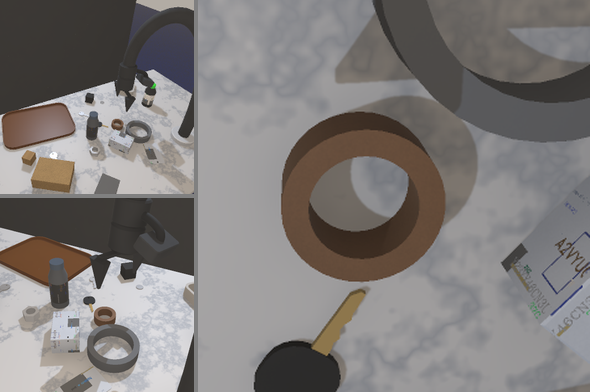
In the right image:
For my depth test, please say which of the spot at (x=409, y=24) and the key @ (x=305, y=367) is the farther object. -> key @ (x=305, y=367)
If I'm looking through this camera, how far away is the spot at (x=424, y=35), in m? Just the number. -> 0.166
Is the spot at (x=250, y=72) at a shallower depth than the spot at (x=305, y=282)? Reply YES or NO. -> YES
